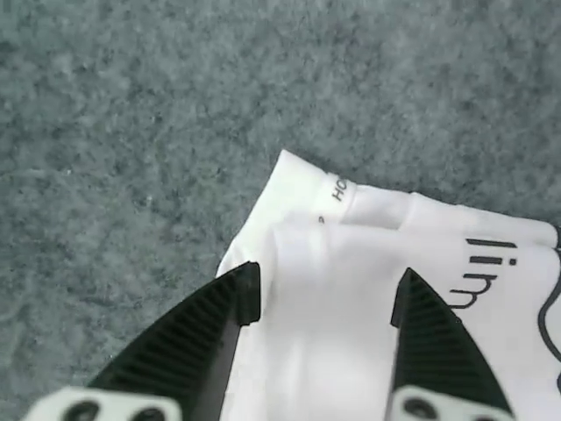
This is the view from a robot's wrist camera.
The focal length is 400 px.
Determine whether pixel column 261, row 198 is positioned at a distance of less than 9.9 centimetres from the camera.
A) Yes
B) No
Answer: B)
If I'm looking through this camera, how far away is pixel column 396, row 18?
A) 22.0 centimetres
B) 9.5 centimetres
C) 14.4 centimetres
Answer: C)
Camera-to-pixel column 518, row 396 range?
A) 6.7 centimetres
B) 25.1 centimetres
C) 10.4 centimetres
D) 16.1 centimetres
Answer: D)
Tell me the distance from the camera to pixel column 130, row 328.
A) 12.3 centimetres
B) 8.6 centimetres
C) 17.4 centimetres
Answer: C)
Tell me how far into the scene pixel column 481, row 239 sits, measured from the camera.
A) 15.5 centimetres
B) 63.1 centimetres
C) 31.3 centimetres
Answer: A)
